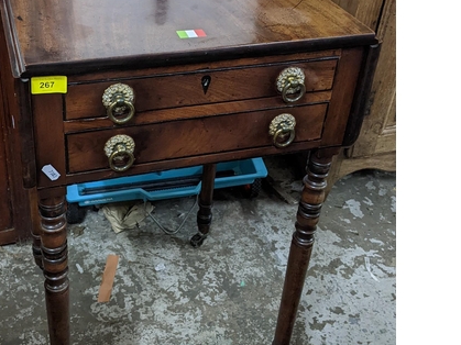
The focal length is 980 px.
Q: Is the brass ring pull near (119, 102) more than 3 centimeters in width? Reply YES or NO.
A: YES
Q: Which one is less deep in the scene, the blue plastic crate near (164, 182) or the upper drawer near (199, 87)?
A: The upper drawer
Q: The brass ring pull near (119, 102) to the upper drawer near (199, 87), how far in cm?
A: 12 centimeters
